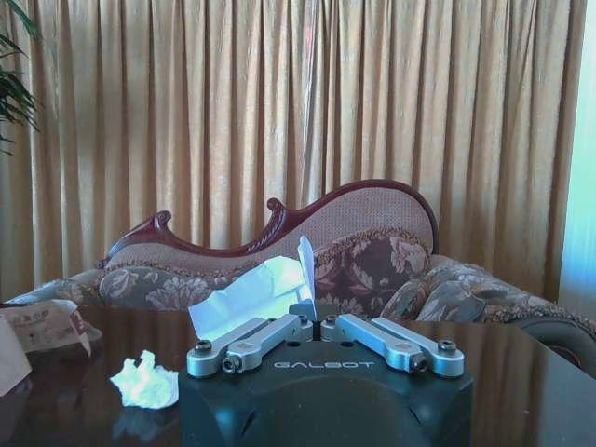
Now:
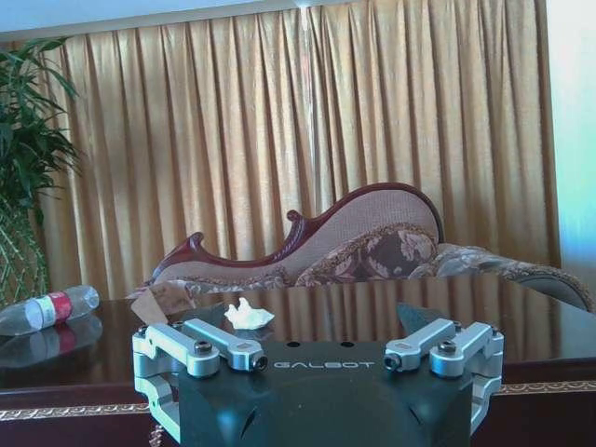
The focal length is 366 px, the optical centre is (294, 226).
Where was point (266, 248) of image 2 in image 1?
[243, 236]
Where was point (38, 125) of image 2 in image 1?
out of view
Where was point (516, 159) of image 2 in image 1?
[524, 170]
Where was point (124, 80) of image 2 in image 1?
[101, 26]
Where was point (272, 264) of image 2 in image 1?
[244, 256]
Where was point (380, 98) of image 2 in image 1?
[387, 84]
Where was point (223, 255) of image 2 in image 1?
[193, 238]
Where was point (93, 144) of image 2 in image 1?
[59, 97]
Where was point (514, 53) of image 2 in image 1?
[539, 52]
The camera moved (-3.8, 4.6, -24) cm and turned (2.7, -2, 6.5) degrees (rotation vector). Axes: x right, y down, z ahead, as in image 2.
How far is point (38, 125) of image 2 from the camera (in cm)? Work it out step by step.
Same point in image 1: out of view, so can't triangulate
Depth: about 205.4 cm
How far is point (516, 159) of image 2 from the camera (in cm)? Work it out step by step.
Same point in image 1: (524, 170)
Lens distortion: small
Without the rotation = (524, 170) rotated by (-2.7, 2, -6.5) degrees = (533, 160)
Parallax in x = 533 - 516 = 17 px
Pixels from centre = 533 - 294 = 239 px
Depth = (focal length * move right - pixels from centre * move ahead) / parallax = (366 * (-3.8) - 239 * (-24)) / 17 = (-1390.8 - (-5736)) / 17 = 4345.2 / 17 = 255.6 cm
